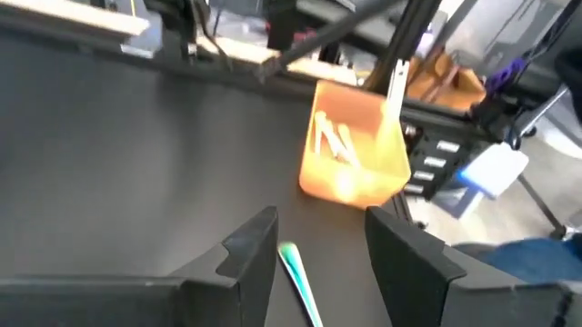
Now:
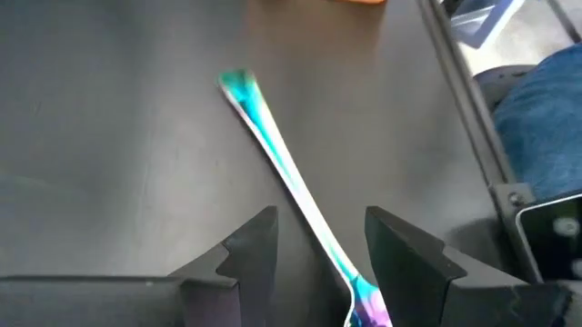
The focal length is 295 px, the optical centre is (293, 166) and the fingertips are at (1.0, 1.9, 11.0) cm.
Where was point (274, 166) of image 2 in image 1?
[304, 306]
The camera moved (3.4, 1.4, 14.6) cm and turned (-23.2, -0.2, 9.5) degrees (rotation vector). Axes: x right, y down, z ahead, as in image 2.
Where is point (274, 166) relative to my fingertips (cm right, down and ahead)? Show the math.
Same point in image 1: (304, 306)
Lens distortion: small
Without the rotation = (304, 306) rotated by (23.2, 0.2, -9.5) degrees = (315, 174)
Parallax in x = 315 - 274 = 41 px
Pixels from centre = 315 - 293 = 22 px
Depth = (focal length * move right - pixels from centre * move ahead) / parallax = (295 * 3.4 - 22 * 14.6) / 41 = (1003 - 321.2) / 41 = 681.8 / 41 = 16.6 cm
Right of the camera = (x - centre x) * depth / focal length = (274 - 293) * 16.6 / 295 = -1.1 cm
Down from the camera = (y - centre y) * depth / focal length = (166 - 166) * 16.6 / 295 = 0.0 cm
Offset = (right, down, depth) - fingertips = (-1.1, 0.0, 16.6) - (1.0, 1.9, 11.0) = (-2.1, -1.9, 5.6) cm
If I closed now, would that point be between the fingertips? no
